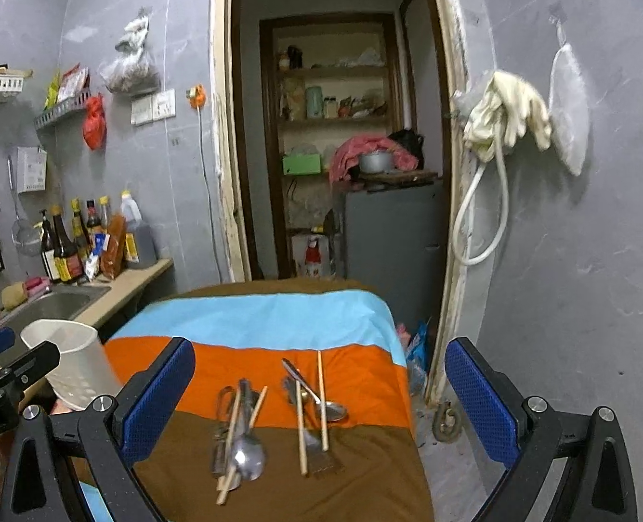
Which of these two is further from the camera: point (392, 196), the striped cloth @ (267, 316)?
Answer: Point (392, 196) is deeper.
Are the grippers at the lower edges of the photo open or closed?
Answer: Both grippers appear to be open.
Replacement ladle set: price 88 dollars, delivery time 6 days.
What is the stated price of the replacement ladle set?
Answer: 88 dollars
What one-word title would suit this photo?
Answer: Kitchen
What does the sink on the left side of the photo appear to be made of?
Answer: The sink appears to be made of stainless steel.
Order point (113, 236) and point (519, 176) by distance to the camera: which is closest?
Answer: Point (519, 176).
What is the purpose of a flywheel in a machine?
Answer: A flywheel stores rotational energy and helps to keep the machine's speed steady.
